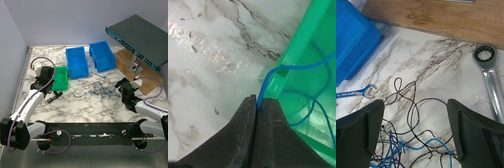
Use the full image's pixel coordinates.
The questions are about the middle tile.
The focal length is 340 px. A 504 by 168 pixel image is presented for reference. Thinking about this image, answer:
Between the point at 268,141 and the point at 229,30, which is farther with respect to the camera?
the point at 229,30

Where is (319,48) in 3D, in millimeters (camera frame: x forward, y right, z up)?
(287, 58, 31)

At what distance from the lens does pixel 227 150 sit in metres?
0.089

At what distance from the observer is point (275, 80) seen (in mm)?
207

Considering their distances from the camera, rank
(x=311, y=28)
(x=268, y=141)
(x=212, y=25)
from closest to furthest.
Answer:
(x=268, y=141) → (x=311, y=28) → (x=212, y=25)

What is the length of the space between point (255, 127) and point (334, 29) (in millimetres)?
203

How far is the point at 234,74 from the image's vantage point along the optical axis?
28.2 centimetres

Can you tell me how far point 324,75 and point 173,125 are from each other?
13.1 centimetres

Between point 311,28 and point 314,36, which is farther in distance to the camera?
point 314,36

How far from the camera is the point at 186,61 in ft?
0.910

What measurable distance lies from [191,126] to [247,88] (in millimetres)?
53

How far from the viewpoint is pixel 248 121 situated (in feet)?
0.367

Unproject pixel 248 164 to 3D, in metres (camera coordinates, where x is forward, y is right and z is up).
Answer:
(0.082, -0.001, -0.019)

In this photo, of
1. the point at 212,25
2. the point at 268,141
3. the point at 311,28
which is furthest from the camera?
the point at 212,25

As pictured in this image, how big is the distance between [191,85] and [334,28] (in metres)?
0.130

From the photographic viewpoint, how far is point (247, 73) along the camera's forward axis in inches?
11.14

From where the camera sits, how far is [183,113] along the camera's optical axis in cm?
27.7

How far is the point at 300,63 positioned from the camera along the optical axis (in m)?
0.285

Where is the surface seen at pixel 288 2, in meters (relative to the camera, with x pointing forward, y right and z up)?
(0.287, 0.032, 0.070)

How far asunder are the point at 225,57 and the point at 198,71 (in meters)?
0.024

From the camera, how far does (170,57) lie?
0.906 ft

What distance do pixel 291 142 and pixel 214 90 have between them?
191 millimetres

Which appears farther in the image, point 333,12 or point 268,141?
point 333,12
